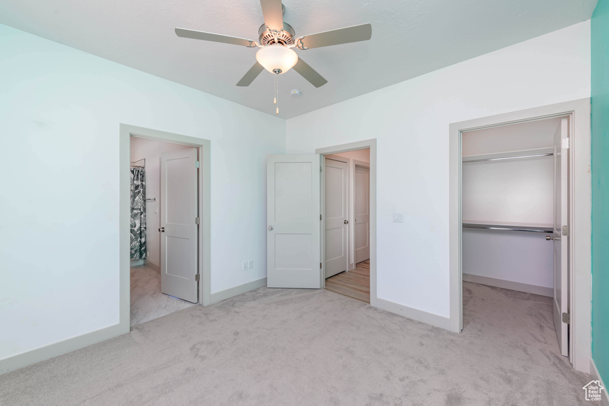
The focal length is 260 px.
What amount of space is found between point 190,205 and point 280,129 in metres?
1.90

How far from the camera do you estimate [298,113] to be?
4055 millimetres

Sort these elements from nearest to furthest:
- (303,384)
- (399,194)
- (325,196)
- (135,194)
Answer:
(303,384) < (399,194) < (325,196) < (135,194)

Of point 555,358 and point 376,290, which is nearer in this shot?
point 555,358

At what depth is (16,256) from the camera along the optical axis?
2.09 meters

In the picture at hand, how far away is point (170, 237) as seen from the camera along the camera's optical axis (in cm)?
366

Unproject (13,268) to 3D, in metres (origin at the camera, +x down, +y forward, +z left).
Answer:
(0.52, 2.07, 2.31)

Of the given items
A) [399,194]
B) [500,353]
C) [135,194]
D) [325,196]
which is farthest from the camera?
[135,194]

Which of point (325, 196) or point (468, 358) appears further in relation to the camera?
point (325, 196)

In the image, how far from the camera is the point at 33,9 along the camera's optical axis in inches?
73.0

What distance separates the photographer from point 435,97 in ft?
9.02

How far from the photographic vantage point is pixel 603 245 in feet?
5.56

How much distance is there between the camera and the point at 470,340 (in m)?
2.43

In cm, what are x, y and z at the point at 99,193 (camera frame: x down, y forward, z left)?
(-9, 248, 194)

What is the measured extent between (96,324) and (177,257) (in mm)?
1192

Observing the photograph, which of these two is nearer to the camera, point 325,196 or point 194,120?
point 194,120

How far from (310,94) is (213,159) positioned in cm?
150

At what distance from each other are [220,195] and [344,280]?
93.9 inches

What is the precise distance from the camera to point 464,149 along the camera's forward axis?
4.04 m

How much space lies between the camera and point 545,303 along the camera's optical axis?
3.25 meters

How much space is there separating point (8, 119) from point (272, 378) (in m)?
2.86

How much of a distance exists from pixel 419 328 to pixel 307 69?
267 cm

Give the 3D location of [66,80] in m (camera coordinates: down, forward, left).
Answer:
(-1.08, 2.31, 2.10)
